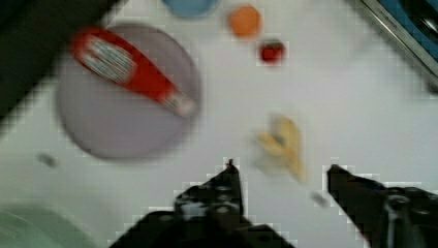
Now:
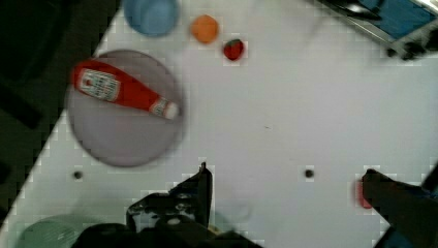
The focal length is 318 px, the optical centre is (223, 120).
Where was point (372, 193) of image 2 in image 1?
on the gripper
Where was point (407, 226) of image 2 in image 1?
on the gripper
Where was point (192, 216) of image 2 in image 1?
on the gripper
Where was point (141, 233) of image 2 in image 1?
on the gripper
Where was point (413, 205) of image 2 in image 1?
on the gripper
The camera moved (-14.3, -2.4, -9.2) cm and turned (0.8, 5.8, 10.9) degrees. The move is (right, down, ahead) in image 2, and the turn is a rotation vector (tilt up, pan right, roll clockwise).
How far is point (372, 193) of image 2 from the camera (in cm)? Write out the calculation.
Same point in image 1: it moves with the camera, so can't triangulate
Depth by eye ≈ 15.7 cm
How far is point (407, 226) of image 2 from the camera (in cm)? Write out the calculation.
Same point in image 1: it moves with the camera, so can't triangulate
Depth by eye ≈ 13.2 cm
